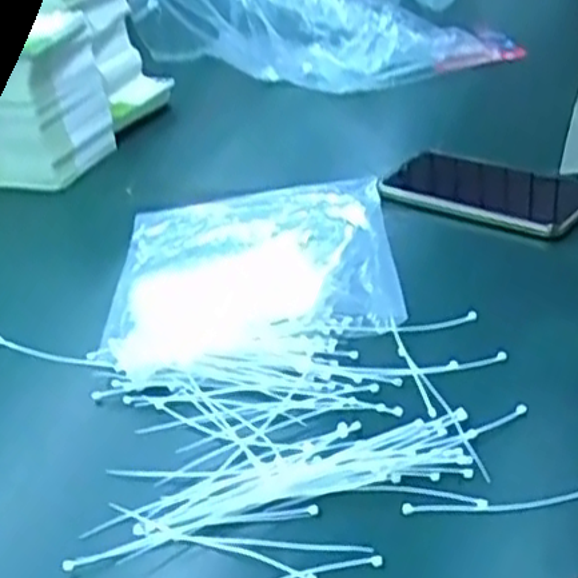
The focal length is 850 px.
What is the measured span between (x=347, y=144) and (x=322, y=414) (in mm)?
450

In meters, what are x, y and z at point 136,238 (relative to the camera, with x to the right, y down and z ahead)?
(-0.116, -0.038, 0.663)

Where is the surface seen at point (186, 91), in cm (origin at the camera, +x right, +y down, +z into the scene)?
(-10.7, -20.6, 91.6)

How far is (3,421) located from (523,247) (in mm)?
363

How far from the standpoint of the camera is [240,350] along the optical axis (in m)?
0.512

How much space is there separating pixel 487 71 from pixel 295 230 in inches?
14.32

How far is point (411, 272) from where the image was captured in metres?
0.560

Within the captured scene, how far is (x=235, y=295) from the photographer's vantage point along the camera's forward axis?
0.564 metres

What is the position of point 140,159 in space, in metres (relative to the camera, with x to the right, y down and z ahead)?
(-0.139, -0.121, 0.824)

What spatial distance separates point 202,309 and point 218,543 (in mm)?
186

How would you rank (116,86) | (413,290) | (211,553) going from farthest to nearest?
(116,86)
(413,290)
(211,553)

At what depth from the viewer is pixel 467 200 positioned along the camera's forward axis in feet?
2.079

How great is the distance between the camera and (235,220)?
2.181 feet

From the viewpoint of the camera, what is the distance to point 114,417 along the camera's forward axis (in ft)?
1.634

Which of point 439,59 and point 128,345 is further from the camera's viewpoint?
point 439,59

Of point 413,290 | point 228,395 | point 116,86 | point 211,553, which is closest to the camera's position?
point 211,553

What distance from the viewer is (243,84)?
0.925m

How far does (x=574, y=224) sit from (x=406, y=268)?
0.134 meters

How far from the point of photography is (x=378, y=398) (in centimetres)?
47.1

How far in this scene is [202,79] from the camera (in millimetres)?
930

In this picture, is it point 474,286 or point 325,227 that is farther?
point 325,227

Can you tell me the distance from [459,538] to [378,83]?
617 millimetres
